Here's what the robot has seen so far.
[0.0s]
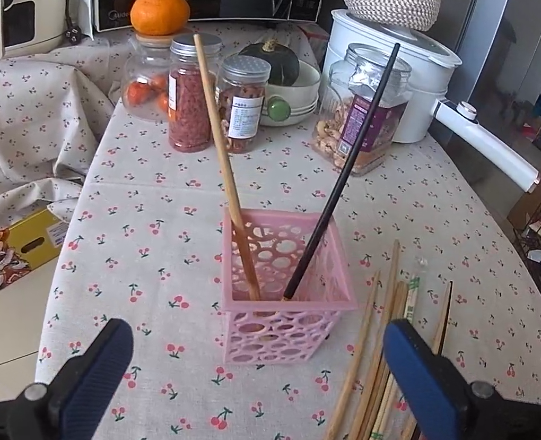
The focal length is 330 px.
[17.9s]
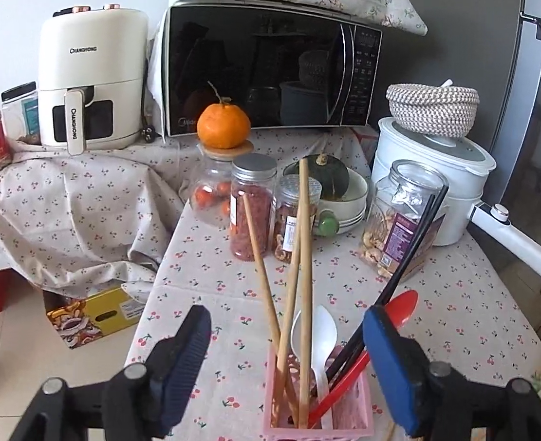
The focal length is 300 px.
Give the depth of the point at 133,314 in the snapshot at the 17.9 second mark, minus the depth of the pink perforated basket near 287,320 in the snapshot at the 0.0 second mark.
17.9 inches
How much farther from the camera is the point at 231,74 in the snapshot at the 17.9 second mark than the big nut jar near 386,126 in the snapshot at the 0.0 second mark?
4.0 inches
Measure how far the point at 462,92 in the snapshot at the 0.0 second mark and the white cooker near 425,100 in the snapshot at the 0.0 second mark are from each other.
approx. 8.4 inches
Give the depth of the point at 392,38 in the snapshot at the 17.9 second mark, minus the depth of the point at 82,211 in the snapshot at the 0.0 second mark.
15.5 inches
